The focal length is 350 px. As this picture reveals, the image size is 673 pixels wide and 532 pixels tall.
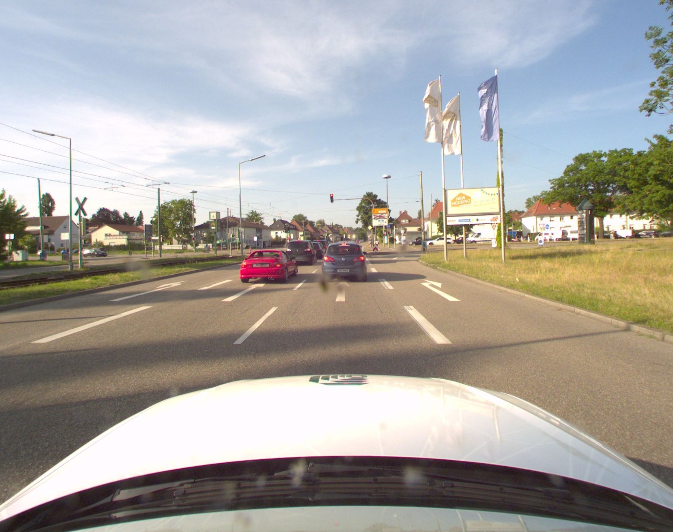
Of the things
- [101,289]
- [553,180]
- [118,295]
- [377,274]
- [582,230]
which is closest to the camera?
[118,295]

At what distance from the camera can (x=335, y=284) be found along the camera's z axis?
12.6m

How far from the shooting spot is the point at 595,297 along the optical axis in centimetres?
810

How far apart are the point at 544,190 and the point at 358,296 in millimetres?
64011

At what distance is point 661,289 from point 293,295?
1036cm

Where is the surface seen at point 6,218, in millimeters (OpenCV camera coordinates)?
(-47245, -6795, 49860)

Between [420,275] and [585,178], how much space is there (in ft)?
165

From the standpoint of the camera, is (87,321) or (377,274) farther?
(377,274)

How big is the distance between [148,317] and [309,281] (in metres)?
6.81

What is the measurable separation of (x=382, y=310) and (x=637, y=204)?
47.8 m

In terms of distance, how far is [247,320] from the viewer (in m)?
6.94

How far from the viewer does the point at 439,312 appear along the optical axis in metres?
7.54

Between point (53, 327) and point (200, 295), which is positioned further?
point (200, 295)

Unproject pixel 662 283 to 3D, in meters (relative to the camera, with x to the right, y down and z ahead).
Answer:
(9.90, 0.50, 10.95)

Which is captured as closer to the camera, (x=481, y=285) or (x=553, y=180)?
(x=481, y=285)

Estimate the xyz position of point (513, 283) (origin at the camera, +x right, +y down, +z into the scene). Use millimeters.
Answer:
(5549, 517, 11286)

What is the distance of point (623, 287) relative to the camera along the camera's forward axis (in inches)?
409

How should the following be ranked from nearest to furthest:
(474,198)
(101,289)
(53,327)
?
(53,327) → (101,289) → (474,198)

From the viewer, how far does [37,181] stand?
156 ft

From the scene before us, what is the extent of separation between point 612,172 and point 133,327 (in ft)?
214

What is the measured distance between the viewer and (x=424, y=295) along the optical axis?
9.93 m

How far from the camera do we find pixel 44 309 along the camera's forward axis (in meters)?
8.21

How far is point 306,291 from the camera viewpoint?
10752 millimetres
